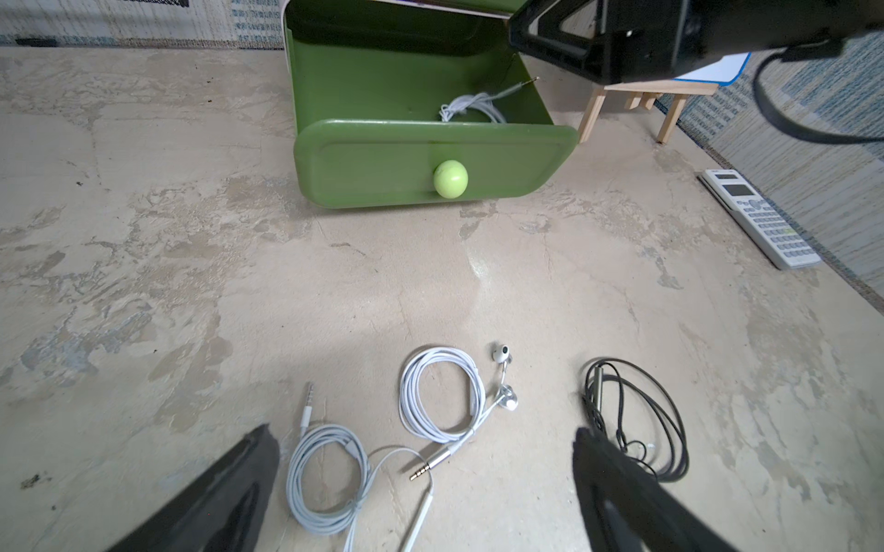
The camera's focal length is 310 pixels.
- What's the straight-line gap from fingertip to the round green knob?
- ~15.2 cm.
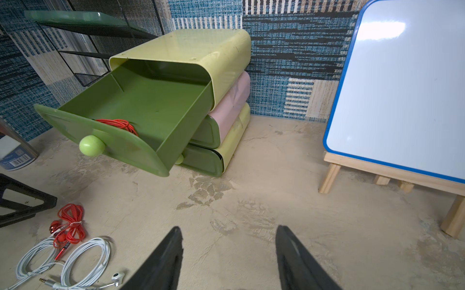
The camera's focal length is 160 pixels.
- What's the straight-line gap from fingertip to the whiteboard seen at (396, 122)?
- ~29.6 cm.
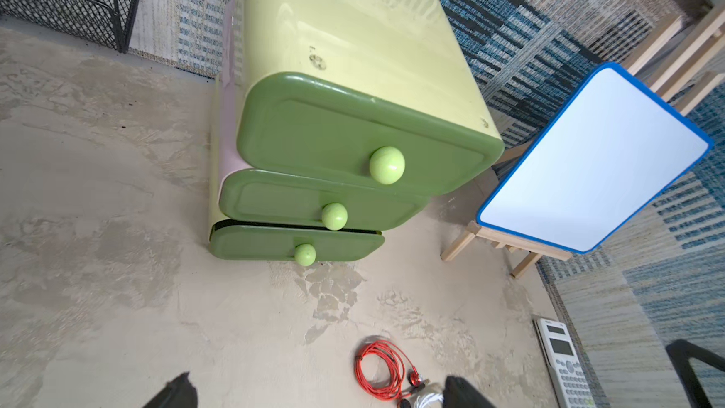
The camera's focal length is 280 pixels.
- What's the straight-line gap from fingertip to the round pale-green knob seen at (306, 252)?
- ~20.3 cm.
